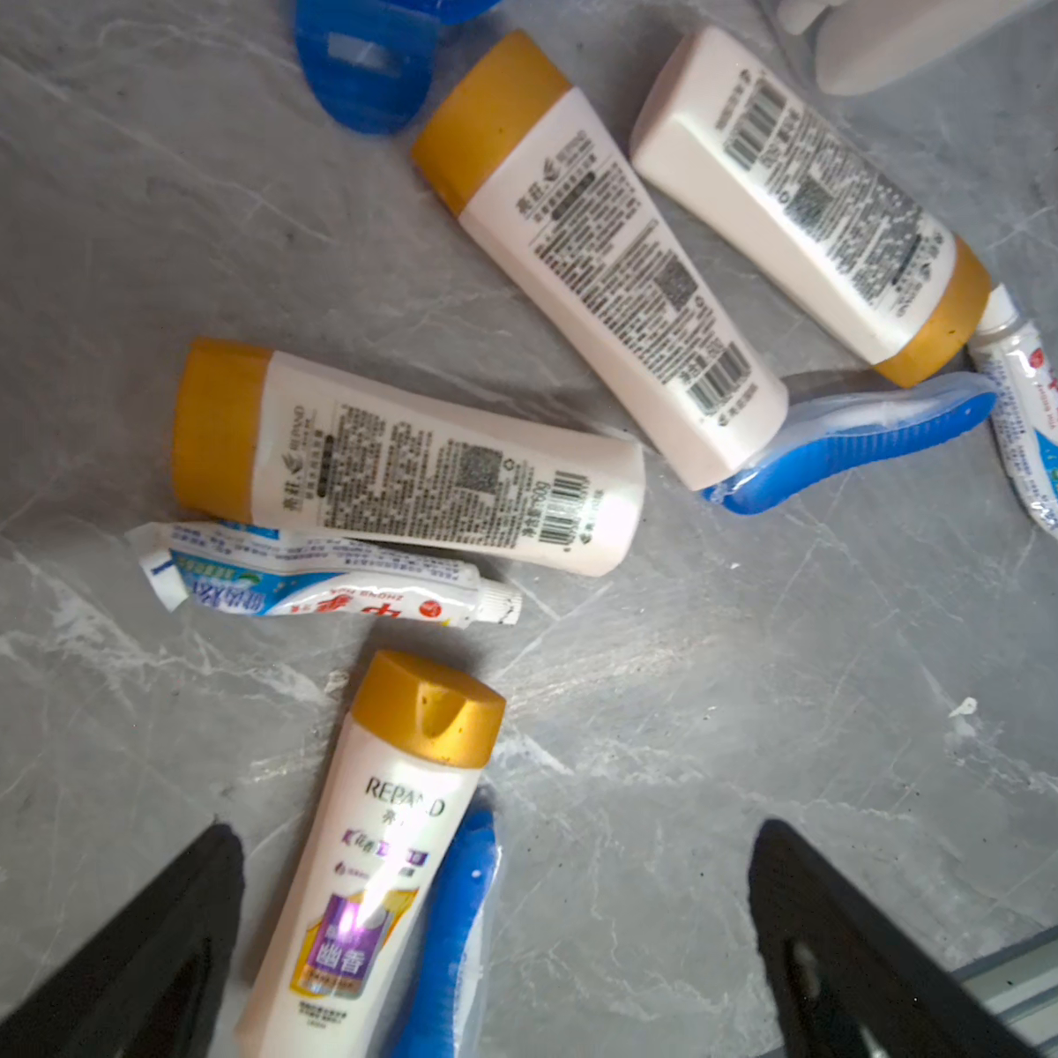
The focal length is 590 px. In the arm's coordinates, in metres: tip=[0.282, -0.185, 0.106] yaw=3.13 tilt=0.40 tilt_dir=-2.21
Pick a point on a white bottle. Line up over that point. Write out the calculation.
White bottle: at (516, 152)
Where the gripper would land: (436, 671)
Error right in the image ≈ 0.021 m
Error up in the image ≈ 0.124 m
Image right, in the arm's axes = (cos(yaw), sin(yaw)) = (cos(3.13), sin(3.13)) = (-1.000, 0.012)
Image up, in the arm's axes = (-sin(yaw), cos(yaw)) = (-0.012, -1.000)
Move = error right × image right + error up × image up = 0.021 × (-1.000, 0.012) + 0.124 × (-0.012, -1.000) = (-0.022, -0.124) m
Target = tip + move = (0.282, -0.185) + (-0.022, -0.124) = (0.260, -0.309) m
Distance to move = √((-0.022)² + (-0.124)²) = 0.126 m
Lined up before the move (within 0.02 m)? 0.126 ≥ 0.02, so no
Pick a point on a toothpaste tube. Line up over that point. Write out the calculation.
Toothpaste tube: at (251, 570)
Where the gripper would land: (436, 671)
Error right in the image ≈ -0.046 m
Error up in the image ≈ 0.029 m
Image right, in the arm's axes = (cos(yaw), sin(yaw)) = (cos(3.13), sin(3.13)) = (-1.000, 0.012)
Image up, in the arm's axes = (-sin(yaw), cos(yaw)) = (-0.012, -1.000)
Move = error right × image right + error up × image up = -0.046 × (-1.000, 0.012) + 0.029 × (-0.012, -1.000) = (0.046, -0.030) m
Target = tip + move = (0.282, -0.185) + (0.046, -0.030) = (0.328, -0.215) m
Distance to move = √(0.046² + (-0.030)²) = 0.055 m
Lined up before the move (within 0.02 m)? 0.055 ≥ 0.02, so no
